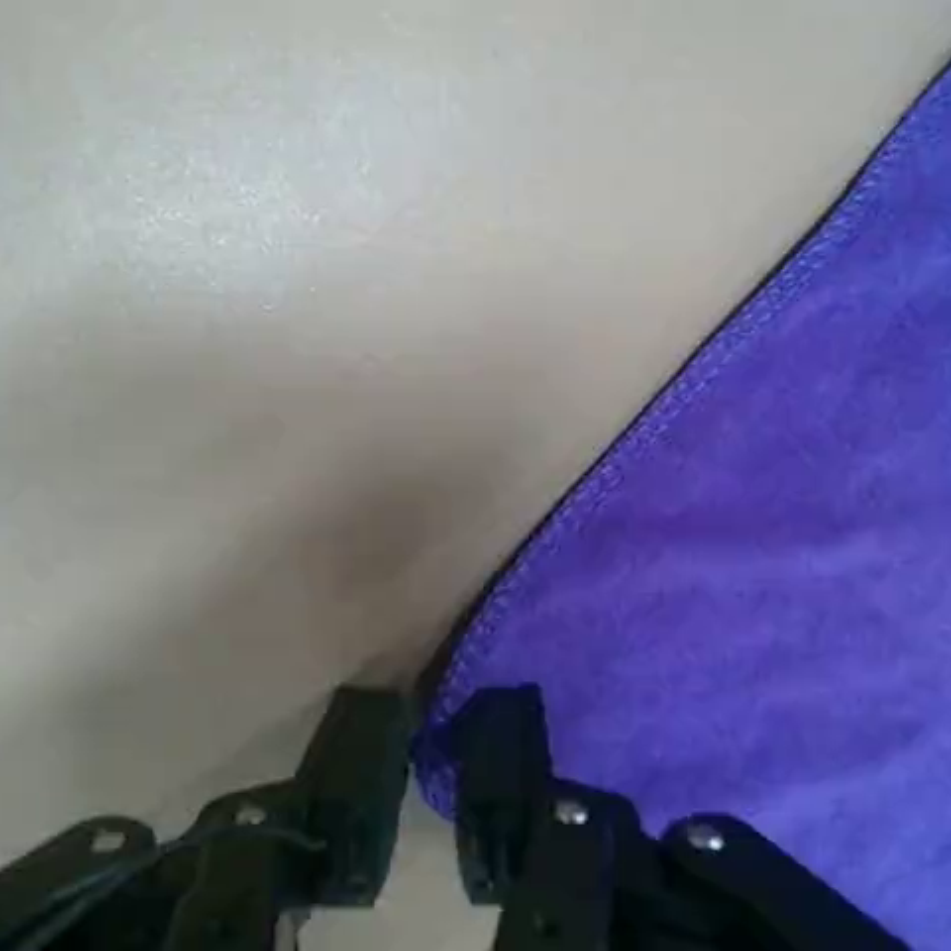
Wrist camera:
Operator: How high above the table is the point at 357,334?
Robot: about 0.0 inches
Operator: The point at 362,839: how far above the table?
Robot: about 2.5 inches
